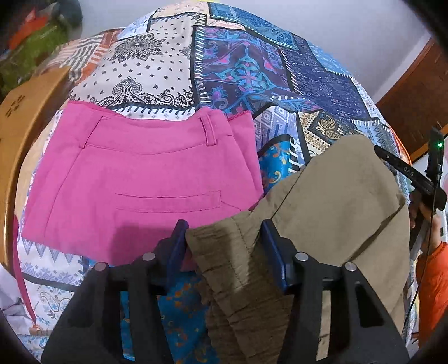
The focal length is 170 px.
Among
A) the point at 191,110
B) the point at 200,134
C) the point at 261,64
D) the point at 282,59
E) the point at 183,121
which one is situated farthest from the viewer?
the point at 282,59

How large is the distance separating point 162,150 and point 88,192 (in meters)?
0.09

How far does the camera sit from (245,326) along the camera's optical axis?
3.02 inches

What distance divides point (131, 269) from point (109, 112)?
0.20 m

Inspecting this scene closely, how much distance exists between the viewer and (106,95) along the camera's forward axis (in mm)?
174

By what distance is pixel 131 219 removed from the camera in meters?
0.13

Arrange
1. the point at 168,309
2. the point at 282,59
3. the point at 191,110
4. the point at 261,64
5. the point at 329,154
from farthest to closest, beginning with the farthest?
the point at 282,59
the point at 261,64
the point at 191,110
the point at 329,154
the point at 168,309

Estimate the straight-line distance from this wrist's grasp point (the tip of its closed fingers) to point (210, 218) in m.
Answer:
0.01

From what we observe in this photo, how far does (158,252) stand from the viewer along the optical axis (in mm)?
77

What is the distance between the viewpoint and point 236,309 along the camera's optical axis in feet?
0.27

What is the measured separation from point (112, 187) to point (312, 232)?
0.565 feet

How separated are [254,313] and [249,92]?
0.724 feet

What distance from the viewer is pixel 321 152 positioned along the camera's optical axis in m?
0.15

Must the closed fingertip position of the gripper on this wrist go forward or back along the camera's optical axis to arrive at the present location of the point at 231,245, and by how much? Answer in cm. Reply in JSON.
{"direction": "back", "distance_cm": 3.0}

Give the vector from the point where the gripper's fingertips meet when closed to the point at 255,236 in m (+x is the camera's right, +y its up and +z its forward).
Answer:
(0.019, -0.001, -0.025)

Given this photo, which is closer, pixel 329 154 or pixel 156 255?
pixel 156 255

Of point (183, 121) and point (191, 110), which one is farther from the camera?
point (191, 110)

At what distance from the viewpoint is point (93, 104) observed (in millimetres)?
162

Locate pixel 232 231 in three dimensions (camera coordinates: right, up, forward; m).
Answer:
(0.005, -0.032, 0.106)

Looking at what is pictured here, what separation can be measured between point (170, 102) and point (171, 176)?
12.8cm

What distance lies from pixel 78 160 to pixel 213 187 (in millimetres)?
144

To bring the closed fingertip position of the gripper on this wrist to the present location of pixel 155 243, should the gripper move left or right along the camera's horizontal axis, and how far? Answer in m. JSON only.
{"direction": "left", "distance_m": 0.056}

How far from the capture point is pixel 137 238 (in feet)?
0.41

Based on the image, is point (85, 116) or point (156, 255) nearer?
point (156, 255)

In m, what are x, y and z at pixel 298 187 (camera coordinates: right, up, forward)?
(0.058, -0.005, 0.128)

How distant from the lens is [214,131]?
0.17 m

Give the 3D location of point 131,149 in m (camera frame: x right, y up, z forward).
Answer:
(-0.098, 0.033, 0.159)
